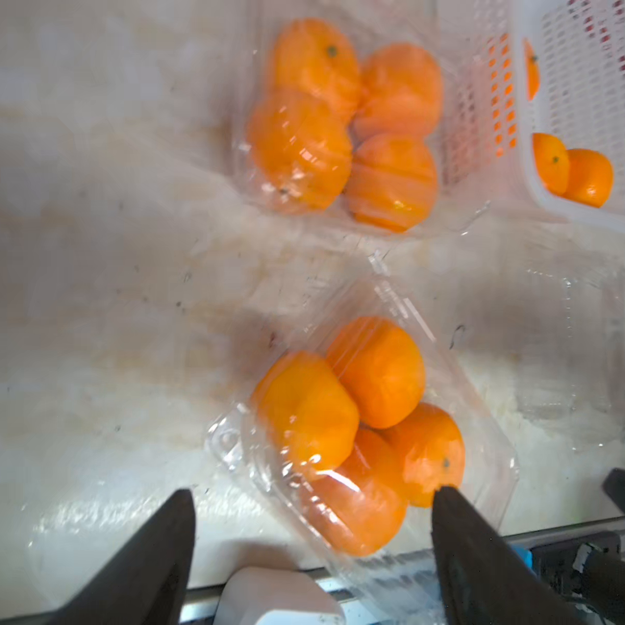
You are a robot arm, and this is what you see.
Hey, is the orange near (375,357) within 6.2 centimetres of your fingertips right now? no
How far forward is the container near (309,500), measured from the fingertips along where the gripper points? Looks like 3.0 inches.
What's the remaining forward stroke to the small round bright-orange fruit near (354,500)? 3.1 inches or so.
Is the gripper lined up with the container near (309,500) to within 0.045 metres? no
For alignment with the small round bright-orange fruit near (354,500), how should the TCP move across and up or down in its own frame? It's 1.0 inches right and 4.1 inches down.
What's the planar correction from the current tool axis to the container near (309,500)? Shift 0.1 inches left and 3.9 inches down.
